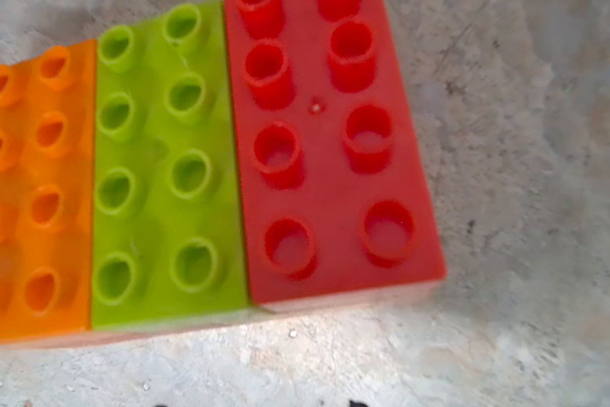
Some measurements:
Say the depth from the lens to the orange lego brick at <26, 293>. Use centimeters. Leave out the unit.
8.8
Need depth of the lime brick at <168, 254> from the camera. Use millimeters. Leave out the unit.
83
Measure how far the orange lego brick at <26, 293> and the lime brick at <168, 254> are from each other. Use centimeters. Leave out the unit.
3.1
